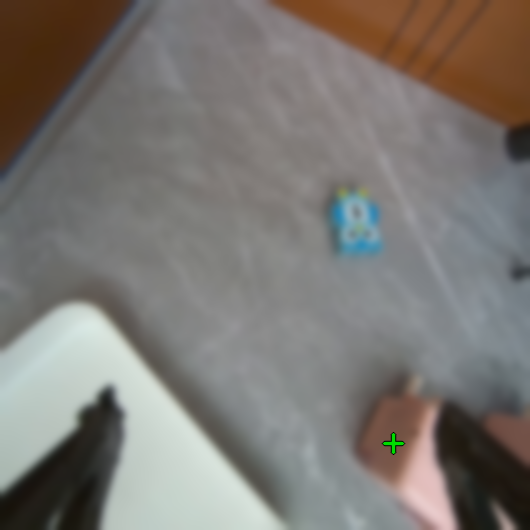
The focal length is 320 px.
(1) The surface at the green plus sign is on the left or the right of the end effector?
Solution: right
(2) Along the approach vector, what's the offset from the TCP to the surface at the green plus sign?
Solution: roughly 96 mm
